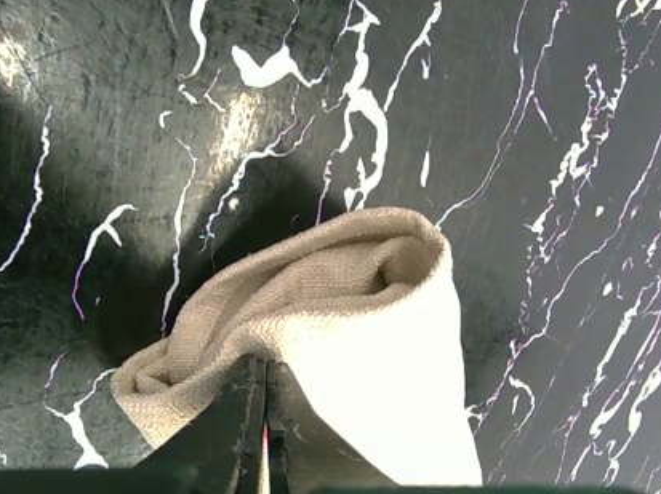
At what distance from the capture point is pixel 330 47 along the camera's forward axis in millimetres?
146

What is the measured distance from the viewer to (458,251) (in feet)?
0.676

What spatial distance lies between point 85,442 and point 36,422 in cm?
1.5

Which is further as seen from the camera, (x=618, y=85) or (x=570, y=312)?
(x=570, y=312)

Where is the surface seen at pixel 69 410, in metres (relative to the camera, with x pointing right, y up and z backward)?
(-0.062, -0.038, -0.140)

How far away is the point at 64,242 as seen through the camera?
0.125 metres

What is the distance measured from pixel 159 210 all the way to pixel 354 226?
0.155ft

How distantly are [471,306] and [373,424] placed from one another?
7.2cm

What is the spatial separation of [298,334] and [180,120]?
2.06 inches

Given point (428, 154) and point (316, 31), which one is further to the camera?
point (428, 154)

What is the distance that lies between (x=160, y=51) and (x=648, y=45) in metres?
0.176

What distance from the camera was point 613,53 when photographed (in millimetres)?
214

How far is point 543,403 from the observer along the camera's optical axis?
11.43 inches

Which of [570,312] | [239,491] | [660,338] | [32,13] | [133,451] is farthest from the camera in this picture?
[660,338]

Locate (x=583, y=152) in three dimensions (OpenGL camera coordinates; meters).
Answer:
(0.087, 0.032, -0.226)

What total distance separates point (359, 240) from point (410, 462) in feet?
0.248

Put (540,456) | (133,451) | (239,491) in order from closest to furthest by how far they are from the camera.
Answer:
(239,491) → (133,451) → (540,456)

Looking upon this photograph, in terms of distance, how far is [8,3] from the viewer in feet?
0.340

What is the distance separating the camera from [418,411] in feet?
0.582

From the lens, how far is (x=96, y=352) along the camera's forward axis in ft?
0.454

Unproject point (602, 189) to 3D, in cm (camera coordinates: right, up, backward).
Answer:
(10.1, 2.1, -24.5)

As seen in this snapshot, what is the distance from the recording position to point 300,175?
155 millimetres

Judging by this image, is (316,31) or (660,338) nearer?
(316,31)
